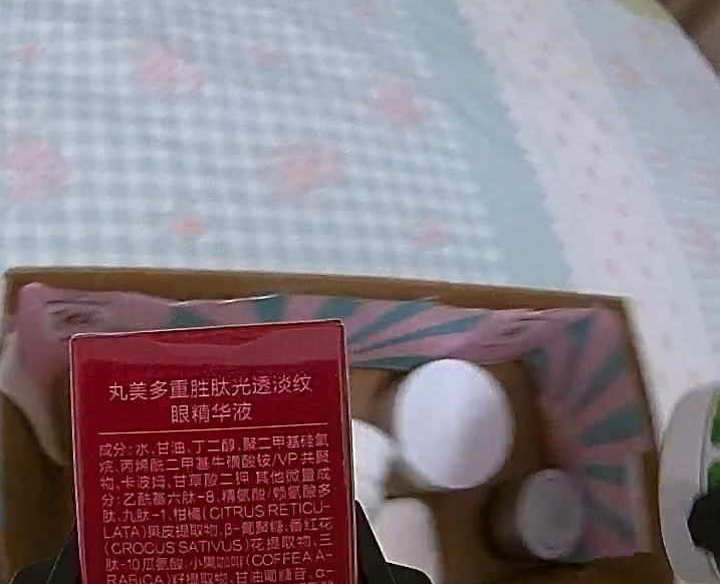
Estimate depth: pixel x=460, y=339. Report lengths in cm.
It's about 33.8 cm away.
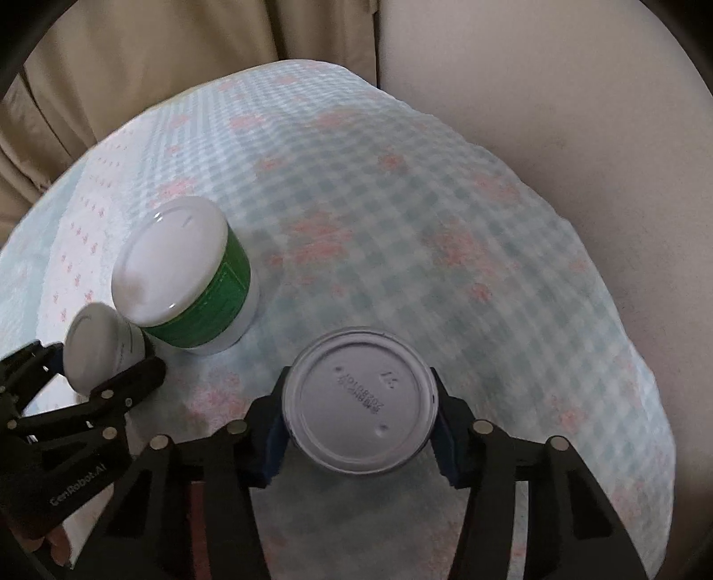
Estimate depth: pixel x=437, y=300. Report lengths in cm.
It's about 14.5 cm away.
